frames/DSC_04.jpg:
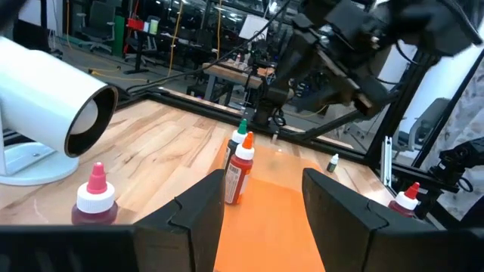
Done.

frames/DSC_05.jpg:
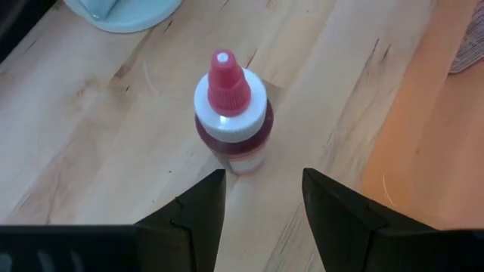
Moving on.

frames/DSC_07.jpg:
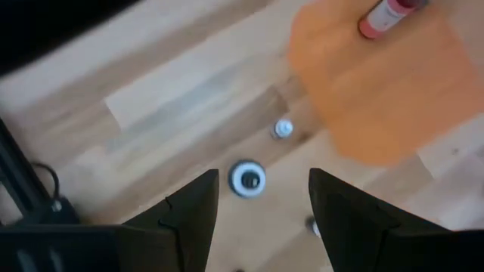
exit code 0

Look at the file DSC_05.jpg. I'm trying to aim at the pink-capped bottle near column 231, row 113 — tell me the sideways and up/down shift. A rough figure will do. Just 1 cm to the left and 3 cm up.
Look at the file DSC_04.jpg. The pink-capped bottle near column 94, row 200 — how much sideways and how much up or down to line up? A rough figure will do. 13 cm to the left and 6 cm down in the end effector's frame.
